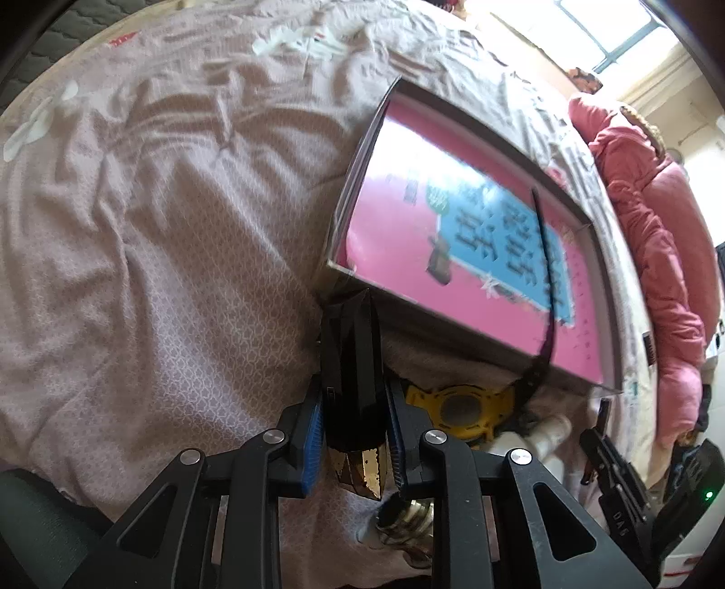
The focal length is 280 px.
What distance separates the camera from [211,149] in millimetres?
138

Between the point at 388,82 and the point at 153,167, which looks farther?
the point at 388,82

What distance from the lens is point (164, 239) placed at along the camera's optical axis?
0.371ft

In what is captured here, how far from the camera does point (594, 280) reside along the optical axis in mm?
244

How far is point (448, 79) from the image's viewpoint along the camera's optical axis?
0.292 m

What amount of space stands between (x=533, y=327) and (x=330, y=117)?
0.710 ft

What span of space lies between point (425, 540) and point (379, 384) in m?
0.082

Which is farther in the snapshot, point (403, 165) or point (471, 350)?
point (403, 165)

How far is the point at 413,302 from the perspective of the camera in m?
0.112

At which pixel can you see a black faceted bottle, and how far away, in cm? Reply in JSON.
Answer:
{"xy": [352, 361], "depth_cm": 9.6}

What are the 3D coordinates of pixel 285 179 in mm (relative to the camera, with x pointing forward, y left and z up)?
(147, 42, 77)

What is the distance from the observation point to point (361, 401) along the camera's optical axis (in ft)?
0.303

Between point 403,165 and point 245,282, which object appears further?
point 403,165

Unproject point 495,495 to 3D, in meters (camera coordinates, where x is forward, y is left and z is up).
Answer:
(0.059, -0.038, -0.052)

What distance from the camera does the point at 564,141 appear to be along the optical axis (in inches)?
17.30

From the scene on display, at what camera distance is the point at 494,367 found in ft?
0.514

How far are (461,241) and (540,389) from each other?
129 millimetres

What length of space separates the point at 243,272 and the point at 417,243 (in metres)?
0.101
